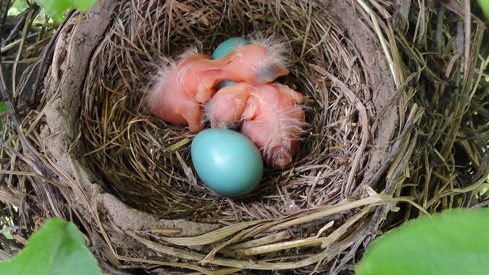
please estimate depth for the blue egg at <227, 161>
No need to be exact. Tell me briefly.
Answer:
234 millimeters, roughly.
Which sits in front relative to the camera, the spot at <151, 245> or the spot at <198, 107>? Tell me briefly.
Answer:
The spot at <151, 245> is closest.
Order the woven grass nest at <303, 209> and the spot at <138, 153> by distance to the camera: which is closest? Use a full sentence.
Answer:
The woven grass nest at <303, 209> is closer to the camera.
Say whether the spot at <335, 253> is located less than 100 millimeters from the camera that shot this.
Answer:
no
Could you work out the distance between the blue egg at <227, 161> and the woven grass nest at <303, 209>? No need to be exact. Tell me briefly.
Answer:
I'd say 44 millimeters.
